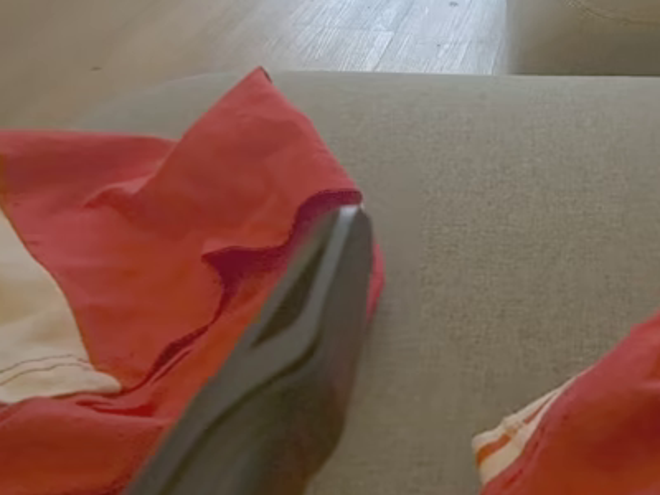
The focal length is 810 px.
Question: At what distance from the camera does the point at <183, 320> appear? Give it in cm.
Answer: 29 cm

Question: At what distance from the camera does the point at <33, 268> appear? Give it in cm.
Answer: 31 cm

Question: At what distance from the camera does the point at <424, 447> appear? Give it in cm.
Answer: 25 cm

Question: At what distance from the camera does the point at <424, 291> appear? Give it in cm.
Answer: 30 cm

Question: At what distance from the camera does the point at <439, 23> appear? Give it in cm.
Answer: 128 cm

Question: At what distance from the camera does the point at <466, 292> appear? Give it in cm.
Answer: 30 cm

